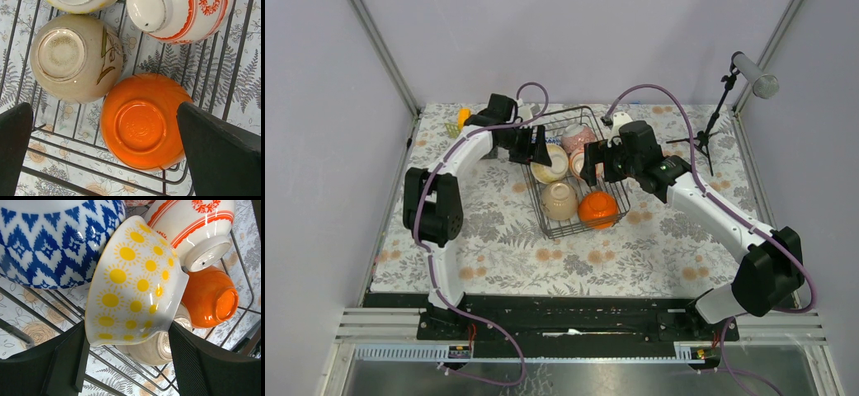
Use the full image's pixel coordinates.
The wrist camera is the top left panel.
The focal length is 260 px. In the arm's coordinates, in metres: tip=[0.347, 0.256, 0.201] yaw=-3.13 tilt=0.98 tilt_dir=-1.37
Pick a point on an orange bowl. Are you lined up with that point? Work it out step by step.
Orange bowl: pixel (142, 123)
Spot straight below the gripper: (137, 102)
Gap right in the picture ≈ 0.006 m
Gap up in the picture ≈ -0.022 m
Picture right, in the arm's axes = (cos(yaw), sin(yaw)) = (cos(-3.13), sin(-3.13)) = (-1.000, -0.012)
Picture up, in the arm's axes = (-sin(yaw), cos(yaw)) = (0.012, -1.000)
Move = gap right × picture right + gap up × picture up = 0.006 × (-1.000, -0.012) + (-0.022) × (0.012, -1.000) = (-0.006, 0.022) m
Target = tip + move = (0.347, 0.256) + (-0.006, 0.022) = (0.341, 0.278) m
Distance to move = √((-0.006)² + 0.022²) = 0.023 m
Lined up (within 0.02 m)? 0.023 ≥ 0.02, so no
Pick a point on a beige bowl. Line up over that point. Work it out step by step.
Beige bowl: pixel (74, 58)
Spot straight below the gripper: (137, 102)
Gap right in the picture ≈ -0.064 m
Gap up in the picture ≈ 0.046 m
Picture right, in the arm's axes = (cos(yaw), sin(yaw)) = (cos(-3.13), sin(-3.13)) = (-1.000, -0.012)
Picture up, in the arm's axes = (-sin(yaw), cos(yaw)) = (0.012, -1.000)
Move = gap right × picture right + gap up × picture up = -0.064 × (-1.000, -0.012) + 0.046 × (0.012, -1.000) = (0.065, -0.045) m
Target = tip + move = (0.347, 0.256) + (0.065, -0.045) = (0.412, 0.211) m
Distance to move = √(0.065² + (-0.045)²) = 0.079 m
Lined up already (within 0.02 m)? 0.079 ≥ 0.02, so no
